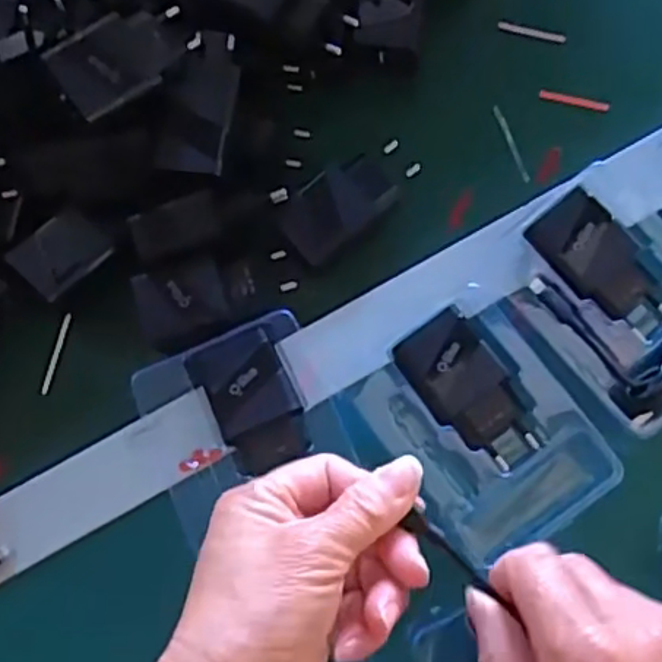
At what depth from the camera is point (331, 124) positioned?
1.510 feet

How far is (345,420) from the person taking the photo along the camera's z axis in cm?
39.5

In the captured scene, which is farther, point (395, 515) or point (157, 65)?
point (157, 65)

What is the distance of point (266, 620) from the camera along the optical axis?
0.887 ft

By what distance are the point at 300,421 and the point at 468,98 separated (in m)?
0.210

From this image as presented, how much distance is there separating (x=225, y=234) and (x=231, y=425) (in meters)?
0.102

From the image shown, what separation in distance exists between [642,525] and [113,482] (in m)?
0.273

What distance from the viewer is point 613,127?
46.0 centimetres

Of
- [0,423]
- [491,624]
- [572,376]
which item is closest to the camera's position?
[491,624]

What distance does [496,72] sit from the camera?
471 mm

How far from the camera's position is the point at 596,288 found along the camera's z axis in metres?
0.404

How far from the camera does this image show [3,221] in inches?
17.41

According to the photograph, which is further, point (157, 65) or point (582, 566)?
point (157, 65)

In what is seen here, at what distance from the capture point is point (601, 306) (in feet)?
1.317

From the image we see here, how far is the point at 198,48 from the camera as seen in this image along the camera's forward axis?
1.432 feet

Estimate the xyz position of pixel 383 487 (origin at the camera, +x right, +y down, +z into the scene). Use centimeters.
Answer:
(2.0, 6.0, 31.0)

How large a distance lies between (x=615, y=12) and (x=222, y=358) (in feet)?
1.034

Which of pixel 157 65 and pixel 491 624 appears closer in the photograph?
pixel 491 624

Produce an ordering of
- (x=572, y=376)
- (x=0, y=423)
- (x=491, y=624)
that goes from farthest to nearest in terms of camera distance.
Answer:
(x=0, y=423) > (x=572, y=376) > (x=491, y=624)

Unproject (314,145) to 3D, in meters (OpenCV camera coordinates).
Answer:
(-0.009, -0.102, 0.454)

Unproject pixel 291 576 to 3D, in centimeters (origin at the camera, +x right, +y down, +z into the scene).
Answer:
(-1.4, 8.5, 28.0)

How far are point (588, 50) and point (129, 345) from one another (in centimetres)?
31.4

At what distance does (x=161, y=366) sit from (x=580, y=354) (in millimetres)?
206
